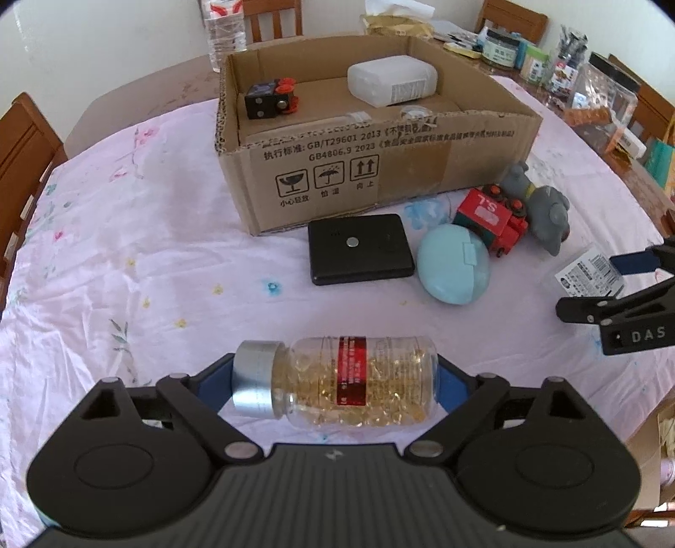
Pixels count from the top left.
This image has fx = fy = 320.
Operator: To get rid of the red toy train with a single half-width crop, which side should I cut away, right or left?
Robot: Right
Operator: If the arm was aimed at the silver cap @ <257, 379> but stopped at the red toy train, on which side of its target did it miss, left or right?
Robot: Right
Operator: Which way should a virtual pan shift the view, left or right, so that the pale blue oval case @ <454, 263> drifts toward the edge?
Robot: Left
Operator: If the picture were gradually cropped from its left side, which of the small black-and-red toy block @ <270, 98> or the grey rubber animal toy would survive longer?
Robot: The grey rubber animal toy
